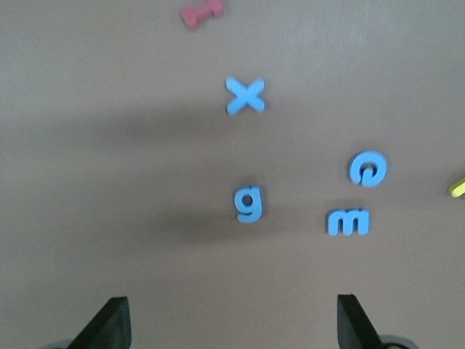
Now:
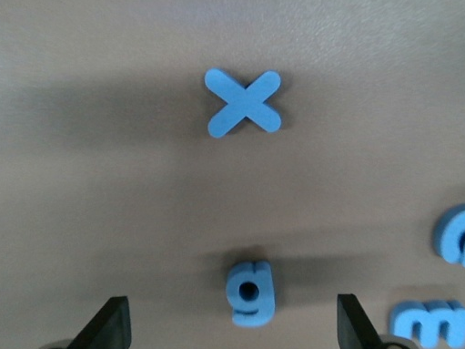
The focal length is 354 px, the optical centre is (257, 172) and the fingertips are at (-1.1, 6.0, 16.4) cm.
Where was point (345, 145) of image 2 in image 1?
[298, 119]
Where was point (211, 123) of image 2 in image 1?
[228, 107]
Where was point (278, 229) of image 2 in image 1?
[263, 166]
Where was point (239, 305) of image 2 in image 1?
[241, 209]
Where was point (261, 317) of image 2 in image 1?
[254, 216]
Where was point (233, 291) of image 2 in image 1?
[238, 200]
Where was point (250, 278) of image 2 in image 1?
[248, 192]
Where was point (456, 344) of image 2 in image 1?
[362, 232]
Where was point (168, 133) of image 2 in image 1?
[205, 113]
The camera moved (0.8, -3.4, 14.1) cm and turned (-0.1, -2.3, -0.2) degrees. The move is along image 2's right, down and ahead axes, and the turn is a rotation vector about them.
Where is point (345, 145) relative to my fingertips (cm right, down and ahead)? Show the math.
In image 1: (298, 119)
Lens distortion: small
Without the rotation = (298, 119) rotated by (0.1, 2.3, 0.2) degrees = (313, 118)
Disparity in x = 313 − 345 = -32 px
Pixels from centre = 313 − 257 = 56 px
Depth = (focal length × move right − pixels from centre × move ahead) ÷ disparity = (354 × 0.8 − 56 × 14.1) ÷ (-32) = (283.2 − 789.6) ÷ (-32) = -506.4 ÷ (-32) = 15.8 cm
Right of the camera = (x − centre x) × depth ÷ focal length = (345 − 257) × 15.8 ÷ 354 = 3.9 cm
Down from the camera = (y − centre y) × depth ÷ focal length = (145 − 172) × 15.8 ÷ 354 = -1.2 cm
Offset = (right, down, depth) − fingertips = (3.9, -1.2, 15.8) − (-1.1, 6.0, 16.4) = (5.0, -7.2, -0.6) cm
Between the fingers? no
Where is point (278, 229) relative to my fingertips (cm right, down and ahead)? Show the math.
In image 1: (263, 166)
Lens distortion: small
Without the rotation = (263, 166) rotated by (0.1, 2.3, 0.2) degrees = (277, 165)
Disparity in y = 165 − 229 = -64 px
Pixels from centre = 165 − 172 = -7 px
Depth = (focal length × move down − pixels from centre × move ahead) ÷ disparity = (354 × (-3.4) − (-7) × 14.1) ÷ (-64) = (-1203.6 − (-98.7)) ÷ (-64) = -1104.9 ÷ (-64) = 17.3 cm
Right of the camera = (x − centre x) × depth ÷ focal length = (278 − 257) × 17.3 ÷ 354 = 1.0 cm
Down from the camera = (y − centre y) × depth ÷ focal length = (229 − 172) × 17.3 ÷ 354 = 2.8 cm
Offset = (right, down, depth) − fingertips = (1.0, 2.8, 17.3) − (-1.1, 6.0, 16.4) = (2.1, -3.2, 0.9) cm
Between the fingers? no
